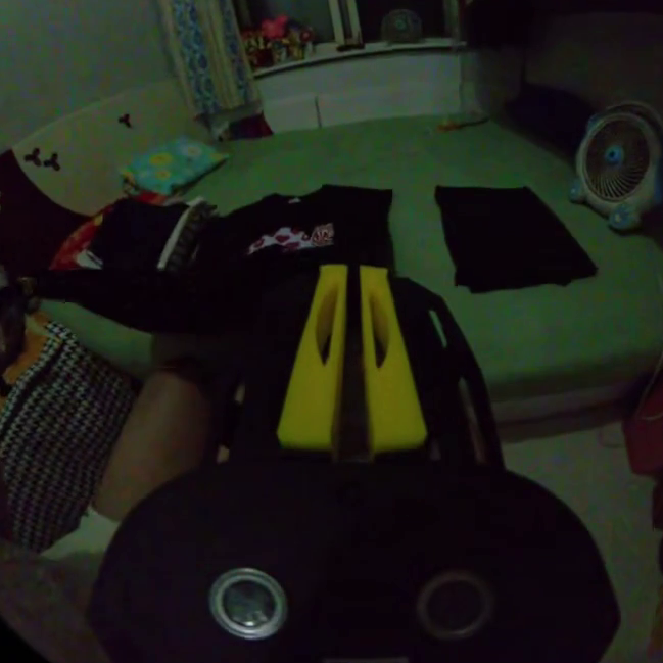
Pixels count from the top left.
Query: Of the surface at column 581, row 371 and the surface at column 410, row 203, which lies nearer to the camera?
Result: surface at column 581, row 371
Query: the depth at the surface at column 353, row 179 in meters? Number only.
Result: 0.955
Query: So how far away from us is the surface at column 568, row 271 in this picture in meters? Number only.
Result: 0.477
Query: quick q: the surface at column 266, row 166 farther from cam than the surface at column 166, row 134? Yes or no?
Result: no
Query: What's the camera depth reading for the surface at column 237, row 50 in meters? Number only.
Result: 1.311
